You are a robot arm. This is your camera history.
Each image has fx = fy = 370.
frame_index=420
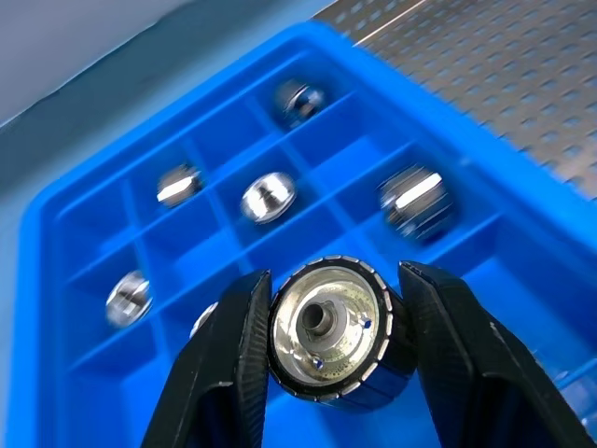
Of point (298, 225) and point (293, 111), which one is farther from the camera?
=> point (293, 111)
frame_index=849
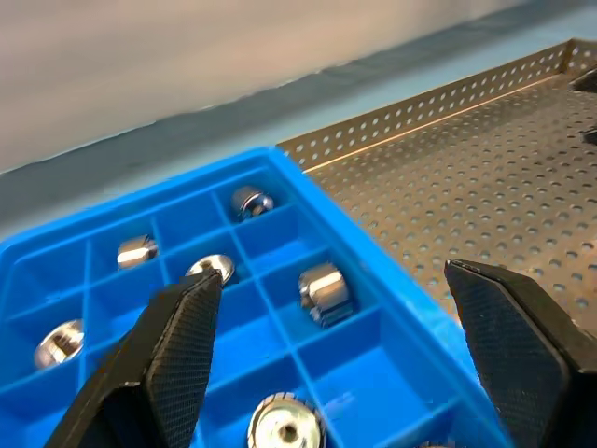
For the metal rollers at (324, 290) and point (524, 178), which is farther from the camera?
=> point (524, 178)
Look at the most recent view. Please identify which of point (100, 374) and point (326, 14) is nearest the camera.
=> point (100, 374)
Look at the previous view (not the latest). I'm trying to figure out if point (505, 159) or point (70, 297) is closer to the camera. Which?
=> point (505, 159)
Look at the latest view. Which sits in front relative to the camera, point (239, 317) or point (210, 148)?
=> point (239, 317)
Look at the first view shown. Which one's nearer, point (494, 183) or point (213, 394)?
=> point (213, 394)
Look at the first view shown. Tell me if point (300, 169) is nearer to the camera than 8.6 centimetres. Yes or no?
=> no
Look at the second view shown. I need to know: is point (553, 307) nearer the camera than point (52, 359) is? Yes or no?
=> yes
